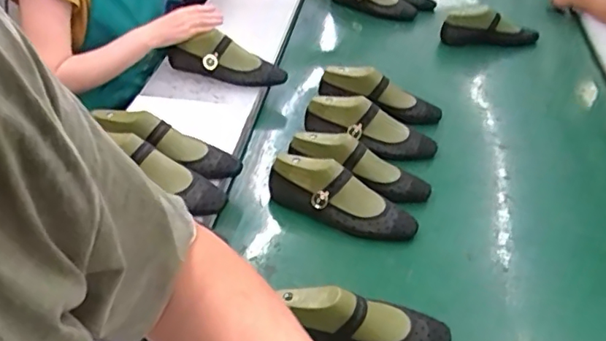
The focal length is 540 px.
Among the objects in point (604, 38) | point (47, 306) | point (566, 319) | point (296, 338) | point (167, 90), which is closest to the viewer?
point (47, 306)

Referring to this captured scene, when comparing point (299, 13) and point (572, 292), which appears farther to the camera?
point (299, 13)

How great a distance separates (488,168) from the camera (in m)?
1.14

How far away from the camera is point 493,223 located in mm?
1002

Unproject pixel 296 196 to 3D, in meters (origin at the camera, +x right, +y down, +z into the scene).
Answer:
(-0.011, 0.049, 1.002)

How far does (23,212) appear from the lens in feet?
0.76

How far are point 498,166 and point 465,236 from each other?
0.23 meters

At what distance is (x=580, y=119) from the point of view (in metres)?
1.36

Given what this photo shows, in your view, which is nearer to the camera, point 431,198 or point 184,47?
point 431,198

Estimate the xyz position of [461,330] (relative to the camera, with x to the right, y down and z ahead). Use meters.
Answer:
(0.247, 0.250, 0.829)

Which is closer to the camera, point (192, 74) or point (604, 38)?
point (192, 74)

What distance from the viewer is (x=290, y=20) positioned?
1872 mm

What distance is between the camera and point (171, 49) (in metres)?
1.31

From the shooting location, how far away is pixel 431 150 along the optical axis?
1164 mm

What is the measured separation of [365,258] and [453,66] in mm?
932

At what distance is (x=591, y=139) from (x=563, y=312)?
0.60 meters

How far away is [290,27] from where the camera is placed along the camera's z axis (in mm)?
1939

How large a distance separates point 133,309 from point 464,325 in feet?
2.03

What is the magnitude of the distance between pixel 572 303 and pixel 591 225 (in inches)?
6.63

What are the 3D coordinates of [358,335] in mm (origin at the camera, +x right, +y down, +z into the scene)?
(78, 231, 752)

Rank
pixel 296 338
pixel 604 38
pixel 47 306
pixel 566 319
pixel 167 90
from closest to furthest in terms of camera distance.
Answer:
pixel 47 306, pixel 296 338, pixel 566 319, pixel 167 90, pixel 604 38

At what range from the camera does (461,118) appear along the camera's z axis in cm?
129.3

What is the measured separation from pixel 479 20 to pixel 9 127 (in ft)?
5.03
